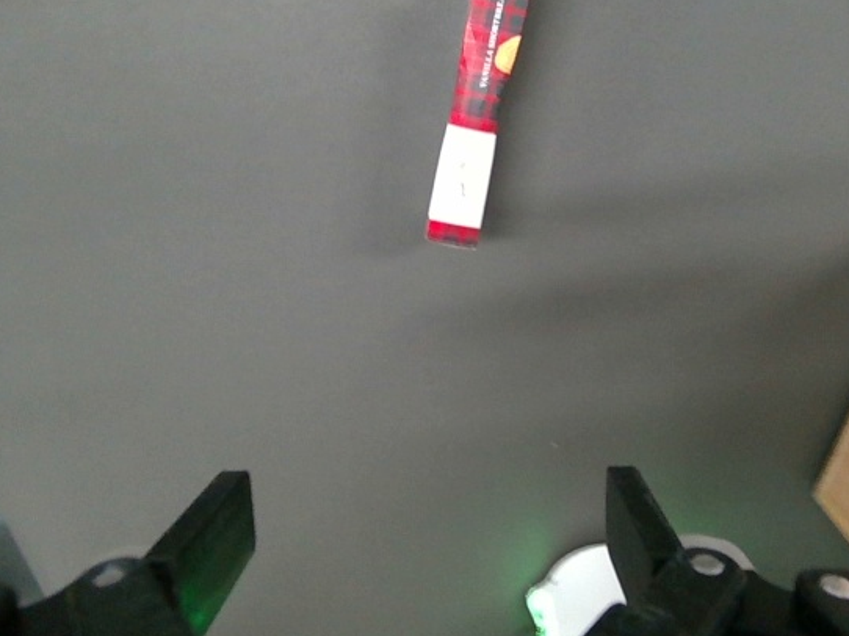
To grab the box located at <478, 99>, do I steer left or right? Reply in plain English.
Horizontally, the box located at <478, 99> is offset from the gripper to the right.
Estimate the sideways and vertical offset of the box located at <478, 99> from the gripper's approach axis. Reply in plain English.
The alignment correction needed for the box located at <478, 99> in the end effector's frame is 2.0 cm to the right and 13.3 cm up.
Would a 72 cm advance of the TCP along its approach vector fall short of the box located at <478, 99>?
no
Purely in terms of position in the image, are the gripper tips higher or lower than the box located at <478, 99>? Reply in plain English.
The gripper tips are lower in the image.
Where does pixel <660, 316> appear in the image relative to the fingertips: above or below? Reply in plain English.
Pixel <660, 316> appears above the fingertips in the image.
